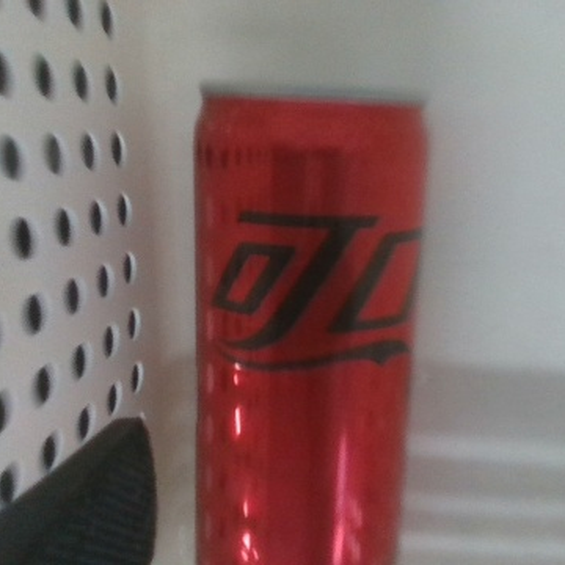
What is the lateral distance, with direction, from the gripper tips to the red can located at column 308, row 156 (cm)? Left by 1.2 centimetres.
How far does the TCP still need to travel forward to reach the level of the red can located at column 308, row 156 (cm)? 5.4 centimetres.
